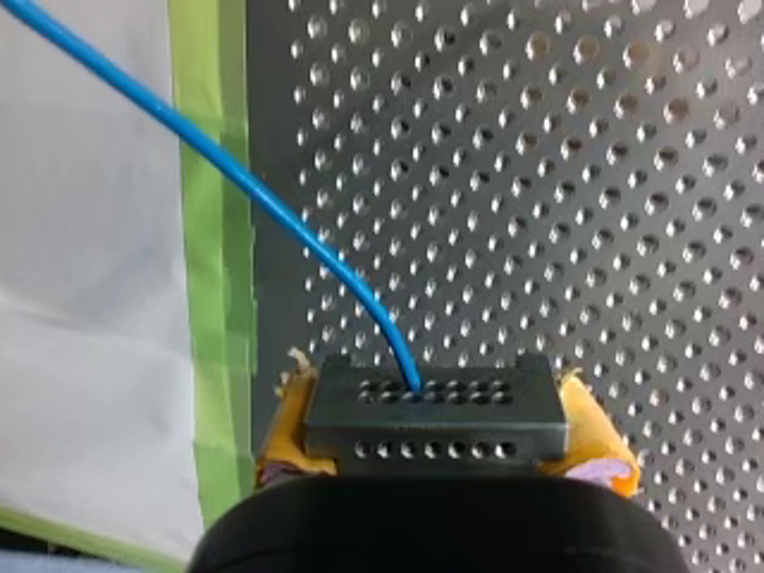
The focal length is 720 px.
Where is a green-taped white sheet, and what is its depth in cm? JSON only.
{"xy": [46, 297], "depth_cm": 46.7}
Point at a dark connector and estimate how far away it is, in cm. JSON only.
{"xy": [435, 404], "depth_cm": 11.6}
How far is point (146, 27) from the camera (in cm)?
35.2
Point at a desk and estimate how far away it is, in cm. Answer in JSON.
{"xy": [655, 216], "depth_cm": 32.3}
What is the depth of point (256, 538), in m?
0.078
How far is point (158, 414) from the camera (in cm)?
47.8
